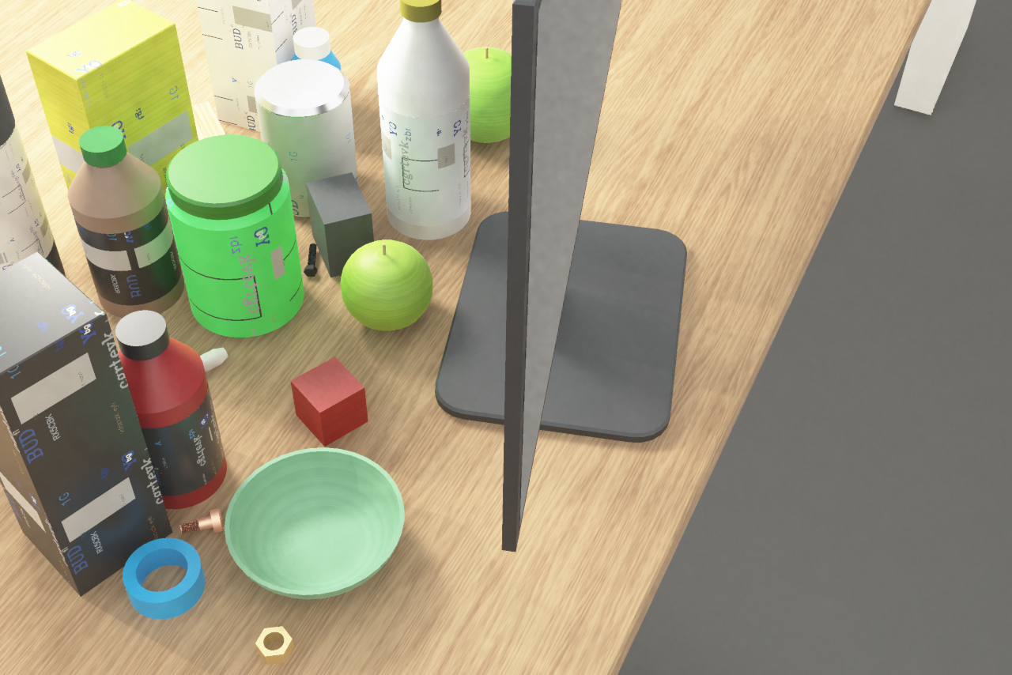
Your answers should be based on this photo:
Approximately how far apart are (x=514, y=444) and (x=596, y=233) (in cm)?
42.1

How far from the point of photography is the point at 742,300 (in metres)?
1.00

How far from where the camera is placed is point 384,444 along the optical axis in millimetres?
899

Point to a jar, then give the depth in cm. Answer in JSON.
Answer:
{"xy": [235, 235], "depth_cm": 88.7}

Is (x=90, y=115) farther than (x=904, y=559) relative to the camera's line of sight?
No

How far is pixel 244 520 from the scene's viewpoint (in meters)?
0.83

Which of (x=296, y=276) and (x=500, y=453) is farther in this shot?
(x=296, y=276)

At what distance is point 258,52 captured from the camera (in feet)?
3.52

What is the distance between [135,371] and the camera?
781 mm

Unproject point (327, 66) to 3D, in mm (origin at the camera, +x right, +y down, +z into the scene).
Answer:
(-141, -215, 1020)

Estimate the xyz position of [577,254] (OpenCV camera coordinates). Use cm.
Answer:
(5.7, -6.6, 102.1)

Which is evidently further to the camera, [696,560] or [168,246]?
[696,560]

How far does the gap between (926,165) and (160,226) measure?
6.516 feet

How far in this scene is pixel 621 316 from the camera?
97.4 centimetres

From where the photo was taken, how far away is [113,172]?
0.90 meters

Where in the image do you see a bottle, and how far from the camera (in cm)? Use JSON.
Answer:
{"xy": [124, 227], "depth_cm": 91.4}

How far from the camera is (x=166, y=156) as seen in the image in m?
1.01

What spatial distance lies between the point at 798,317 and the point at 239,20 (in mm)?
1444

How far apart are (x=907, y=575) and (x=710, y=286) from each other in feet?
3.53
